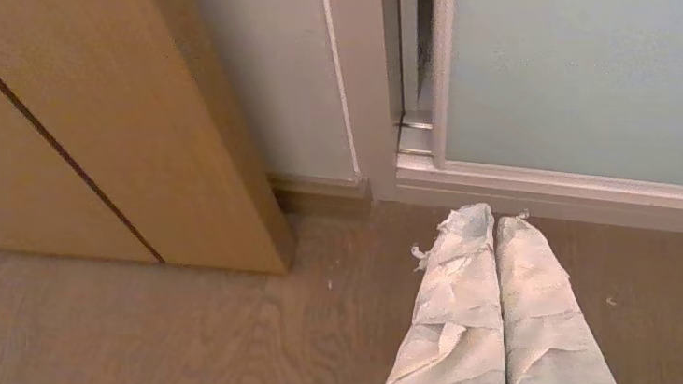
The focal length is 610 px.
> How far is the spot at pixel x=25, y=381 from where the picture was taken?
780mm
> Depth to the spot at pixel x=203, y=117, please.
509mm
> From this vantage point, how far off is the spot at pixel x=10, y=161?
620mm
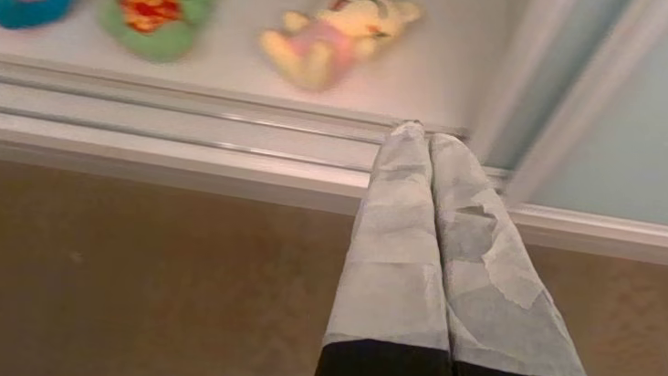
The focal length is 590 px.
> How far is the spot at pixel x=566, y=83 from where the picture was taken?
524mm
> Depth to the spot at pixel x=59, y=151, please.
773mm
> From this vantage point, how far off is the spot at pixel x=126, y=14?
727mm
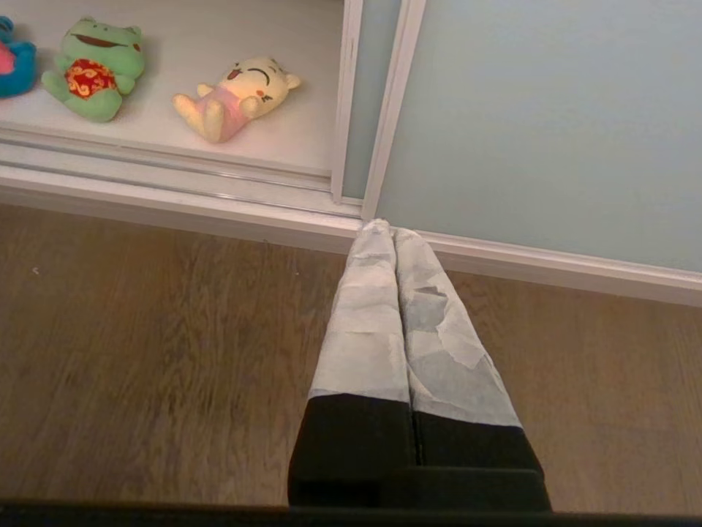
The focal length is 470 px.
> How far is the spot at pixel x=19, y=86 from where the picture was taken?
781mm
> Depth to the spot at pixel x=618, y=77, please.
455mm
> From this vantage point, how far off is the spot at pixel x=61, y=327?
726mm
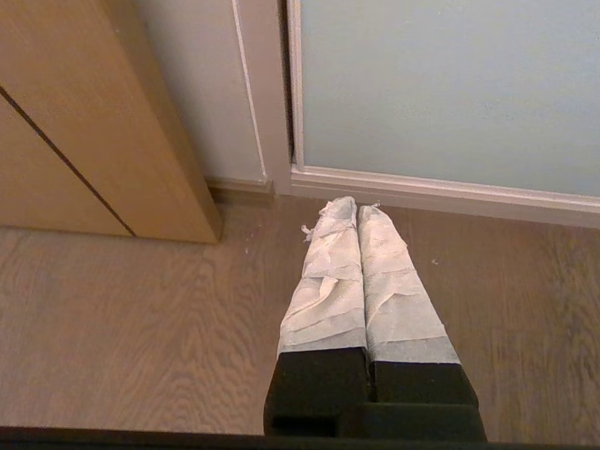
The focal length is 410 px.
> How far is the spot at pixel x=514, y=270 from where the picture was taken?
777mm
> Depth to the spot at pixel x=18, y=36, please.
368mm
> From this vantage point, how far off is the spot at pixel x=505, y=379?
688mm
